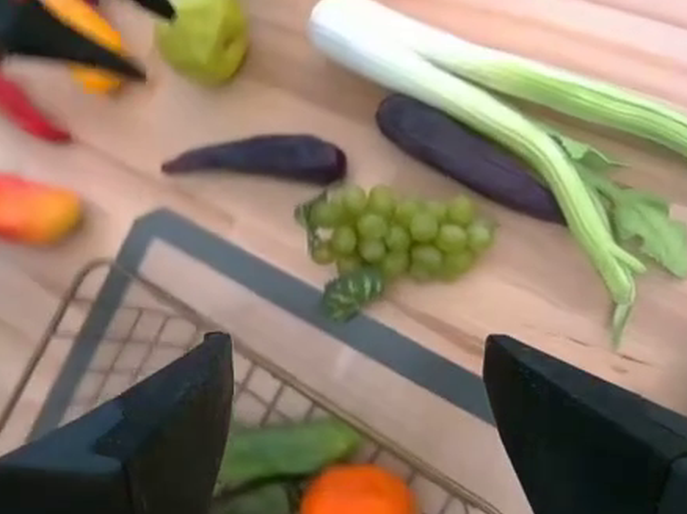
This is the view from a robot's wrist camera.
60 centimetres forward along the gripper axis — would that still leave it short of the basket near (134, 318)? True or false? -> False.
Sideways, where's the basket near (134, 318) compared to the fingertips? [cm] A rough figure will do. Reply in plain English. -> Roughly 17 centimetres to the left.
